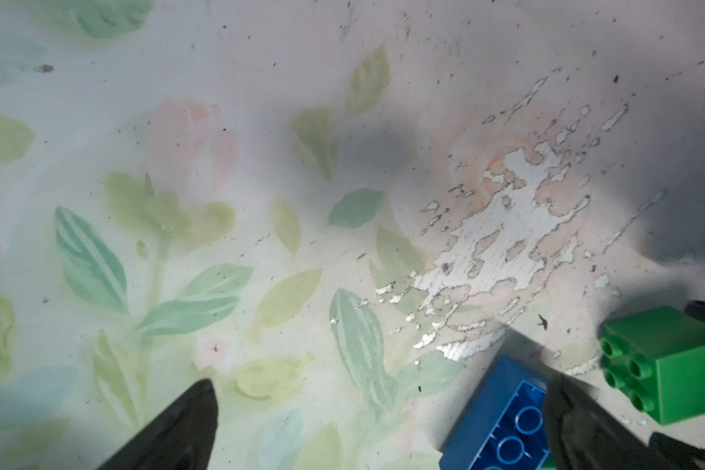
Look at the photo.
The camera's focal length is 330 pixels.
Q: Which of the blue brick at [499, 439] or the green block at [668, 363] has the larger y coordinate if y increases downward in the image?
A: The blue brick.
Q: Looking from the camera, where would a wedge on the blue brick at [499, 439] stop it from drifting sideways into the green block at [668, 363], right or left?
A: Right.
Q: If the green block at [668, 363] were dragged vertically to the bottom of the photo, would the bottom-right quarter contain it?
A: Yes.
